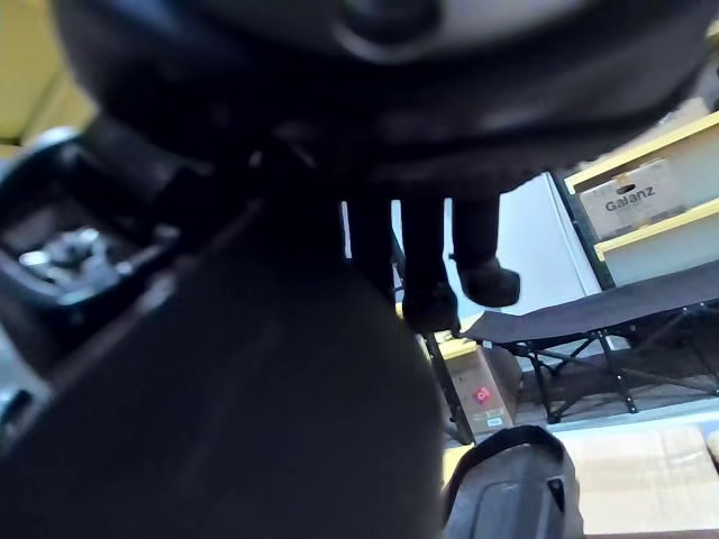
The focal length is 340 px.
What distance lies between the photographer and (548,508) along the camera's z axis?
31.4cm

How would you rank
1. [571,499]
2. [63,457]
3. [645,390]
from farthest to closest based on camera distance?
[645,390], [571,499], [63,457]

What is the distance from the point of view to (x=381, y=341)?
0.068 metres

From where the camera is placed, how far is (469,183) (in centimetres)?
6.3

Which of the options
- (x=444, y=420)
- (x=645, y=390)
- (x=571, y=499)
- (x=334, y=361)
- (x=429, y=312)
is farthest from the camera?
(x=645, y=390)

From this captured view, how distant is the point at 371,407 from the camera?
0.206 ft

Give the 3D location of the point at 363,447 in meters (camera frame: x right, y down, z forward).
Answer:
(-0.001, 0.030, 0.061)

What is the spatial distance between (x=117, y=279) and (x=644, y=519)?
39.7 centimetres

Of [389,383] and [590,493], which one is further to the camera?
[590,493]

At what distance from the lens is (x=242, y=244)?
0.058 m

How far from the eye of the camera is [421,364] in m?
0.079

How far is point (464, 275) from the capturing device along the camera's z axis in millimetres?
123

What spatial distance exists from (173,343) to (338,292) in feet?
0.095

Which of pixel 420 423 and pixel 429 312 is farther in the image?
pixel 429 312

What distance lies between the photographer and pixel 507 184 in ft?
0.219

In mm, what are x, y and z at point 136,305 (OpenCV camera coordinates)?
(-34, 4, 50)

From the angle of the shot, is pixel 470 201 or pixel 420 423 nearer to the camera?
pixel 420 423

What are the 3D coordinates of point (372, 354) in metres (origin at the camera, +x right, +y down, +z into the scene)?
(0.001, 0.015, 0.066)

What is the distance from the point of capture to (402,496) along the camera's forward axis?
0.066 metres

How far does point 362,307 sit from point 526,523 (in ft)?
1.150

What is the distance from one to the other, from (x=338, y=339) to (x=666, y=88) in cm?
6.7

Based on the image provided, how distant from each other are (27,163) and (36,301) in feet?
0.059

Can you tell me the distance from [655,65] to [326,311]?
6.4 centimetres
